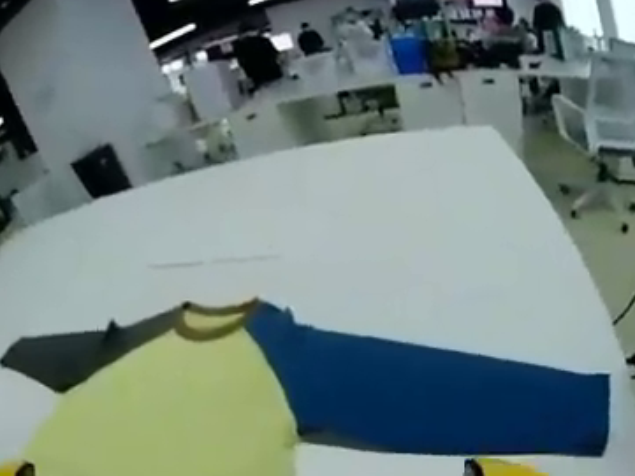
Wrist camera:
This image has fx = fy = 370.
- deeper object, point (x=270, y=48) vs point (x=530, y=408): Point (x=270, y=48)
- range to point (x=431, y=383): 32.6cm
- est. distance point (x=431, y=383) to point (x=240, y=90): 287.4cm
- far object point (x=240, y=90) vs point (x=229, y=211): Point (x=240, y=90)
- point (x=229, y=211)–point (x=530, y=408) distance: 71.2cm
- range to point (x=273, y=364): 38.8cm
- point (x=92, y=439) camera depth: 33.2cm
